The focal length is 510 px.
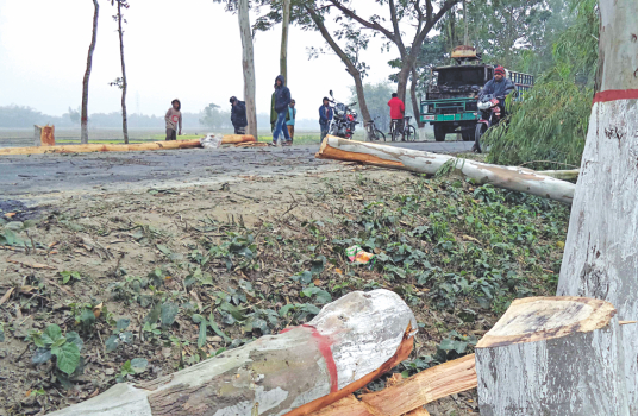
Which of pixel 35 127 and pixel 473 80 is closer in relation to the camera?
pixel 35 127

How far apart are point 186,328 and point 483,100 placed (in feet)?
26.7

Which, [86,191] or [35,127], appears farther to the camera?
[35,127]

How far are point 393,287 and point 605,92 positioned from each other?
206 centimetres

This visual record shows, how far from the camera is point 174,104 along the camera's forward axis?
16.1 m

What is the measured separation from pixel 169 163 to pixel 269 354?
6.76m

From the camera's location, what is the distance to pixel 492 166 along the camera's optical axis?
669 cm

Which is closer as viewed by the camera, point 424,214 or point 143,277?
point 143,277

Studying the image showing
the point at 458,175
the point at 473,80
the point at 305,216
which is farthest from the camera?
the point at 473,80

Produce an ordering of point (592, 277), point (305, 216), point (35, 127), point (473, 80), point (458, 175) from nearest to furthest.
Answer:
1. point (592, 277)
2. point (305, 216)
3. point (458, 175)
4. point (35, 127)
5. point (473, 80)

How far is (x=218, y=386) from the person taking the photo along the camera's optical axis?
217 cm

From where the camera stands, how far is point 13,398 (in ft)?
7.48

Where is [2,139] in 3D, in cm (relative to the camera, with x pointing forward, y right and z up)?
(3204, -1896, 408)

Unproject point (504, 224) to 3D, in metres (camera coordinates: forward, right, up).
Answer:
(5.83, 2.15, -0.19)

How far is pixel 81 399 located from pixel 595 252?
3054mm

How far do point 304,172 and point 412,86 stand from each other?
81.0 feet

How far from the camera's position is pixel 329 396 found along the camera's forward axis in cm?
253

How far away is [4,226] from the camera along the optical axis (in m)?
3.52

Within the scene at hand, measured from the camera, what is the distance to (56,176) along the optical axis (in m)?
6.67

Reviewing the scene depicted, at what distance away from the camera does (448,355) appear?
10.9 ft

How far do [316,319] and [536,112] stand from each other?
5.82 m

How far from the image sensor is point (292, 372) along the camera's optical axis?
2379mm

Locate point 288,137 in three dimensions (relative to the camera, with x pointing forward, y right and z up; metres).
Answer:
(15.72, -0.91, 2.15)
